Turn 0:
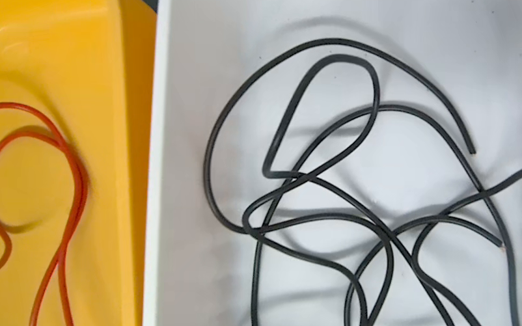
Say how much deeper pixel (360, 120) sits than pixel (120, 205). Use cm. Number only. 3.0
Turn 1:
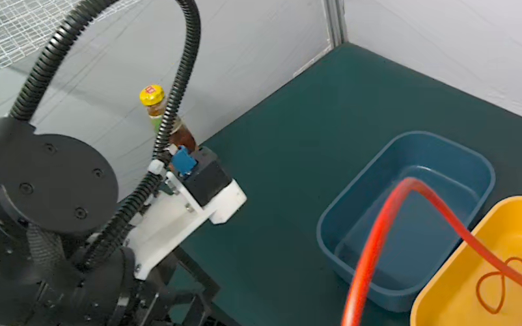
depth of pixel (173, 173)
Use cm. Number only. 33.9
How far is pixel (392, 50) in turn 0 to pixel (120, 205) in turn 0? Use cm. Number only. 14.4
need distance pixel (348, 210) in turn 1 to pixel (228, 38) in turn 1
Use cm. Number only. 39.2
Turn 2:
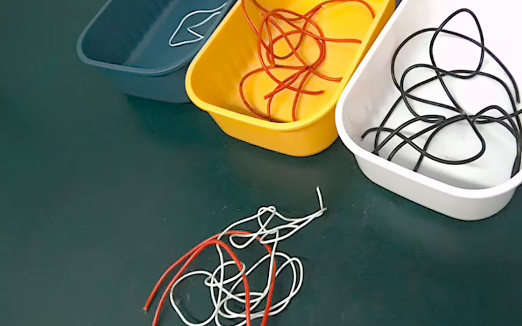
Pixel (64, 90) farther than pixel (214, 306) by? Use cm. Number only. 20.7
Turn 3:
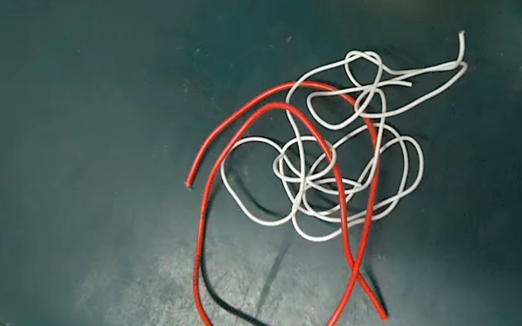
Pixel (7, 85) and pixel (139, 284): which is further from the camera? pixel (7, 85)
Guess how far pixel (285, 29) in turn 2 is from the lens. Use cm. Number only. 53.5
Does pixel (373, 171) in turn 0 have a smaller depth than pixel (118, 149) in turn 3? yes
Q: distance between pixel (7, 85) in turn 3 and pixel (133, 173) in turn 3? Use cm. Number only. 11.9
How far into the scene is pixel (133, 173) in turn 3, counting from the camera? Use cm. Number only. 29.4
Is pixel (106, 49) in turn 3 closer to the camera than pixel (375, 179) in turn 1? yes
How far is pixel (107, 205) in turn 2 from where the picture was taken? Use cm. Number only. 47.1
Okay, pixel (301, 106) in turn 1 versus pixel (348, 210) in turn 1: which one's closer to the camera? pixel (348, 210) in turn 1
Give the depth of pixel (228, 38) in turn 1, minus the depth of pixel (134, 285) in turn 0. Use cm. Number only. 63.2
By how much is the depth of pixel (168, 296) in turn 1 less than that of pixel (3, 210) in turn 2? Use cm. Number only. 19.4
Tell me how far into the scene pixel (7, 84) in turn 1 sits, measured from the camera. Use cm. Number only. 66.7
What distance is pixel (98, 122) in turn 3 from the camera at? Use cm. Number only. 30.7
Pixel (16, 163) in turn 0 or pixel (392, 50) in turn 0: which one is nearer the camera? pixel (392, 50) in turn 0
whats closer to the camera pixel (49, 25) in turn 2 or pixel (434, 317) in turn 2 pixel (434, 317) in turn 2
